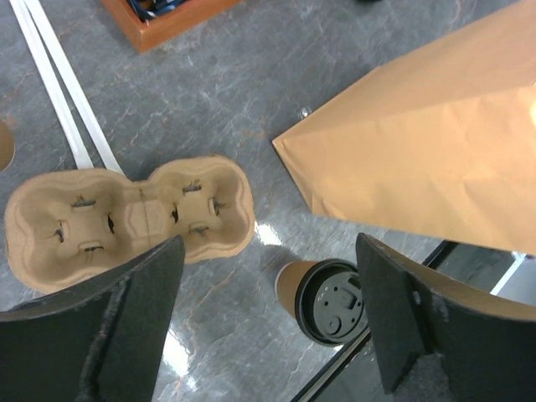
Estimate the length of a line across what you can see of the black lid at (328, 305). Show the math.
Physical size ~ 8.1 cm
Edges: (321, 261), (335, 344)
Size in the image = sqrt((335 - 321)**2 + (344 - 261)**2) = 84 px
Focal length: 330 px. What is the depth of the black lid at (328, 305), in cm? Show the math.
Depth = focal length * physical size / size in the image = 330 * 8.1 / 84 = 31.8 cm
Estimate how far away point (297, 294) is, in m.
0.33
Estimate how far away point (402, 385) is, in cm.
9.9
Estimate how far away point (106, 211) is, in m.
0.33
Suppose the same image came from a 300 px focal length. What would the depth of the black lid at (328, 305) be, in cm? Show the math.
Depth = focal length * physical size / size in the image = 300 * 8.1 / 84 = 28.9 cm
